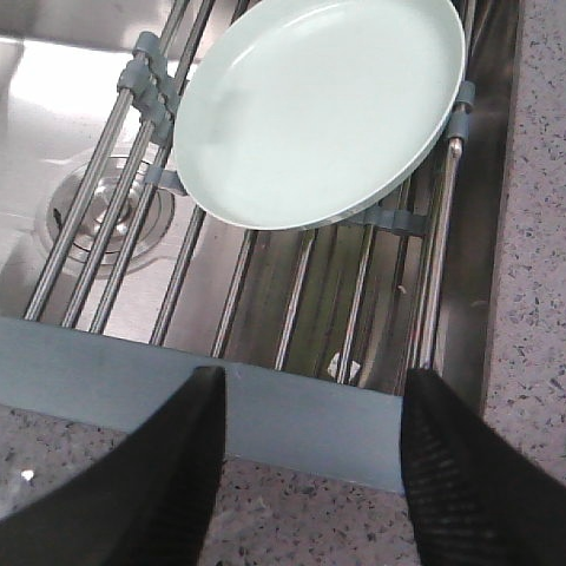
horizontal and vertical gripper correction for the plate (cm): right: 0.6, up: 3.4
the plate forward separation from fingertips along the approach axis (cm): 27.7
